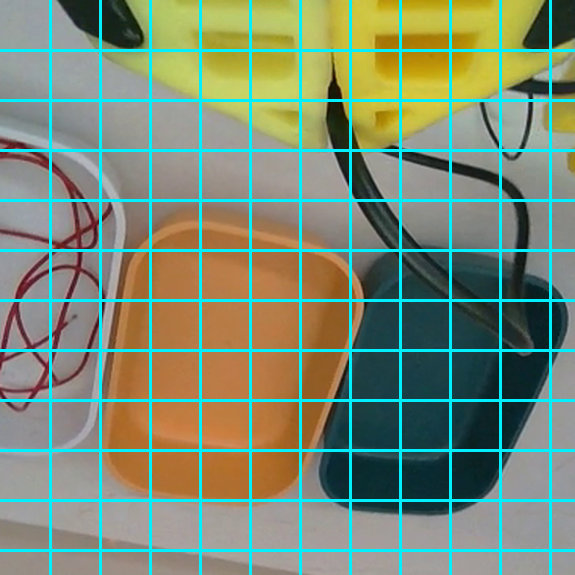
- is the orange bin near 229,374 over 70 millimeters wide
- yep
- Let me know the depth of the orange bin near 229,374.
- 525 millimeters
